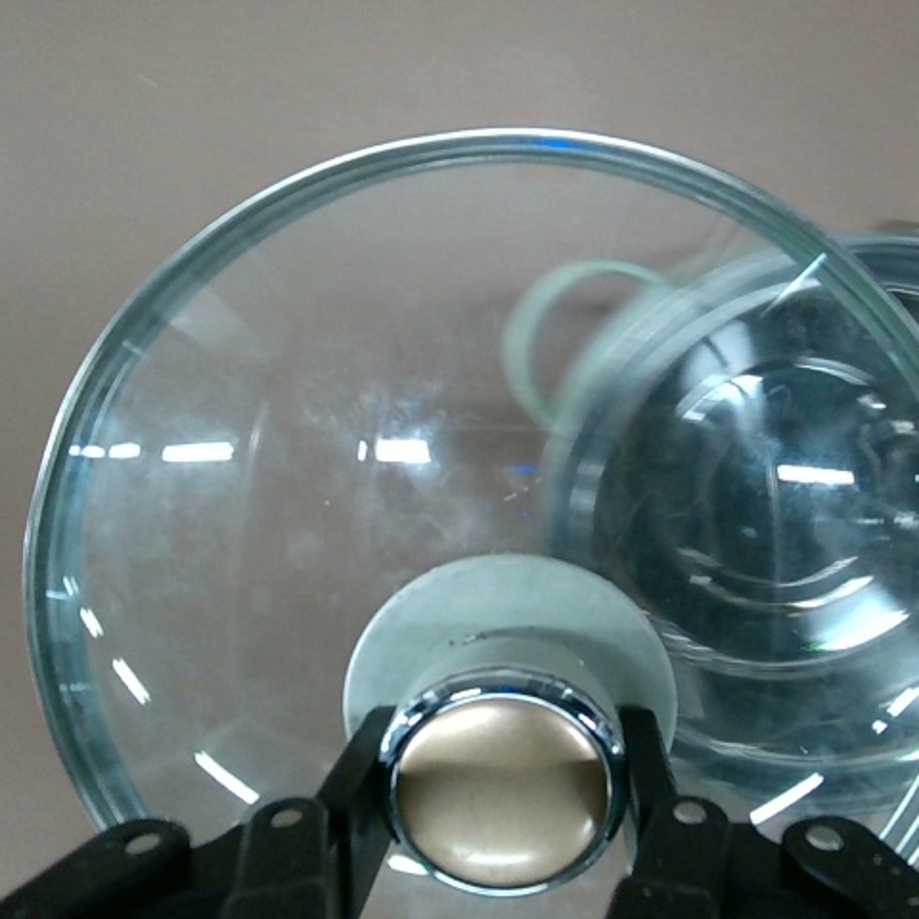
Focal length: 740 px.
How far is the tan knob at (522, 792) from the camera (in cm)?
12.9
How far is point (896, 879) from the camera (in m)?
0.097
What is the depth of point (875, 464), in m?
0.205
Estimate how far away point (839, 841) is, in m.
0.104
